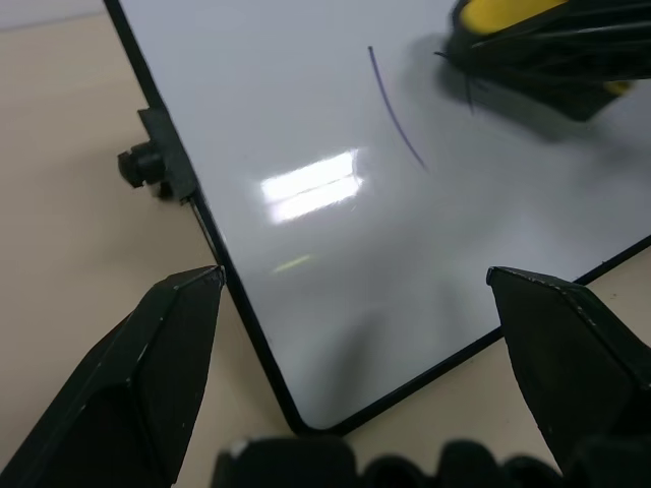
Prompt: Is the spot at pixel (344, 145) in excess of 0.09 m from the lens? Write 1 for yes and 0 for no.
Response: 1

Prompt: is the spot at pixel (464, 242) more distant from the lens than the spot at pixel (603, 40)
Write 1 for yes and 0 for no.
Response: 1

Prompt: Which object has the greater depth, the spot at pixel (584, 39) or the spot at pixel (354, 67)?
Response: spot at pixel (354, 67)

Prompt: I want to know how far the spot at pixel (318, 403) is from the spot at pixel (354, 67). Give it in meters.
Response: 0.129

